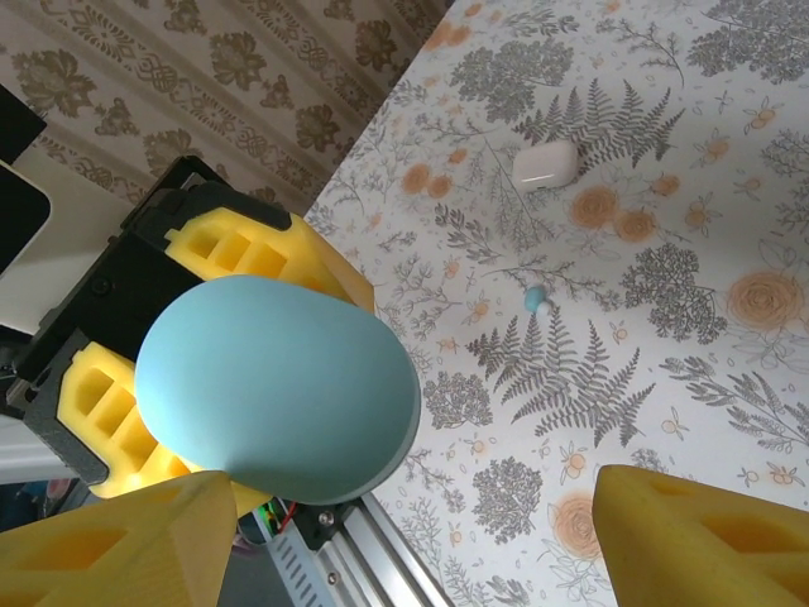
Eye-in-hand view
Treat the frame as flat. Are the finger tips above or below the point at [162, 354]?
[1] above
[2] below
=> [2]
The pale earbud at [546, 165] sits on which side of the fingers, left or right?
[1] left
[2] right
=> [2]
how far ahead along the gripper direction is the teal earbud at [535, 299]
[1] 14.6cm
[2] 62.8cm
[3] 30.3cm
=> [3]
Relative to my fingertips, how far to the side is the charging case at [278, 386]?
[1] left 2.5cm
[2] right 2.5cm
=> [1]
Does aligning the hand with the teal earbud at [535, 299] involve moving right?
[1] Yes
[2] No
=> [1]
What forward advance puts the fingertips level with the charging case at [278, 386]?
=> 0.7cm
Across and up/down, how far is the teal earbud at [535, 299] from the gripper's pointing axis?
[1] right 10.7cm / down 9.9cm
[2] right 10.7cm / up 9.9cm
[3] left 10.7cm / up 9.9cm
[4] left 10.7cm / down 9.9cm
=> [1]
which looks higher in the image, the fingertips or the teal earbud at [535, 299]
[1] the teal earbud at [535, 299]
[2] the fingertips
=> [1]
